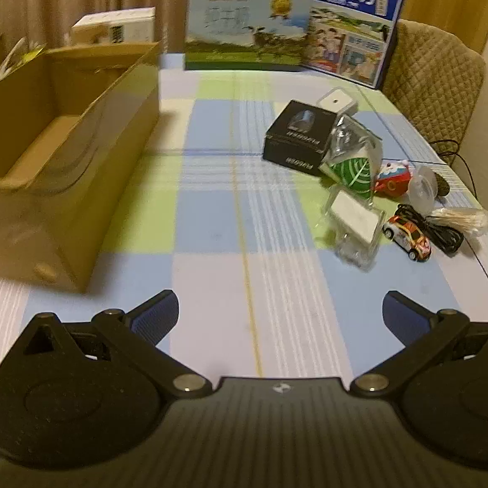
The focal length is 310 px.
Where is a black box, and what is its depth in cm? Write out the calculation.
Pixel: (297, 140)
Endpoints: (270, 127), (328, 145)
Size in pixels = √((328 − 270)² + (145 − 127)²) = 61 px
True size ≈ 8.0 cm
Depth = focal length × true size / size in pixels = 310 × 8.0 / 61 = 40.7 cm
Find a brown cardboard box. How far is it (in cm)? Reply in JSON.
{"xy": [51, 143], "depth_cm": 37.7}
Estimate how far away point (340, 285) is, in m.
0.298
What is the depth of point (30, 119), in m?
0.352
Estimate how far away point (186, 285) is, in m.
0.269
